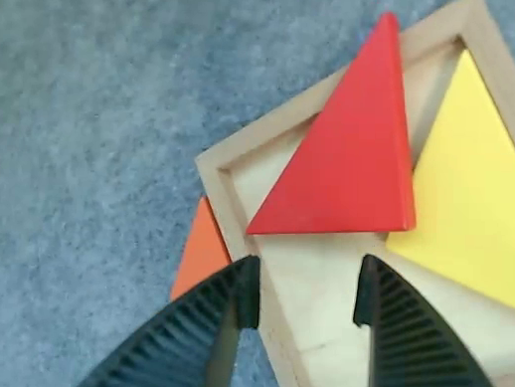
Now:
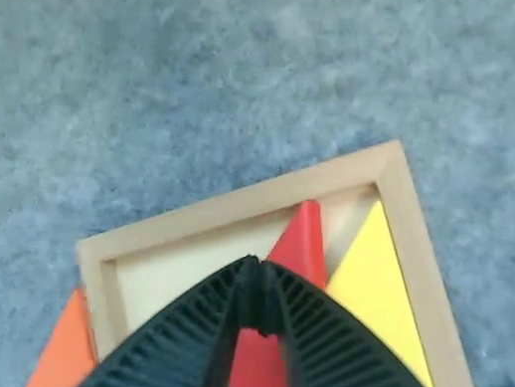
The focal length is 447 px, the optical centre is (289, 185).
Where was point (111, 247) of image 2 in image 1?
[227, 155]
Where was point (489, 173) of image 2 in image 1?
out of view
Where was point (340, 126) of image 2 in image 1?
out of view
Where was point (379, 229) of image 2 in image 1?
[470, 77]
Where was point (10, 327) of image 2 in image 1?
[150, 249]
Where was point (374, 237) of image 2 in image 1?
[468, 87]
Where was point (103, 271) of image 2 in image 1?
[221, 178]
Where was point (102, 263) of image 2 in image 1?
[219, 171]
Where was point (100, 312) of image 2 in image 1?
[226, 213]
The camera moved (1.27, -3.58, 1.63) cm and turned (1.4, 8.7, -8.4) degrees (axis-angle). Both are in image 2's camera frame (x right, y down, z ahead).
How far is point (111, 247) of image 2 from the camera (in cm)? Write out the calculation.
In image 1: (227, 155)
Lens distortion: small
Corrected for the turn = (227, 155) rotated by (-1.4, -8.7, 8.4) degrees = (161, 151)
Shift in y = 151 − 247 = -96 px
Pixels from centre = 151 − 185 = -34 px
Depth = (focal length × move down − pixels from centre × move ahead) / shift = (447 × (-3.58) − (-34) × 1.63) / (-96) = (-1600.26 − (-55.42)) / (-96) = -1544.84 / (-96) = 16.1 cm
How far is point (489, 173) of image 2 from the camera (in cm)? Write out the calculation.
In image 1: out of view, so can't triangulate
Estimated depth ≈ 13.0 cm
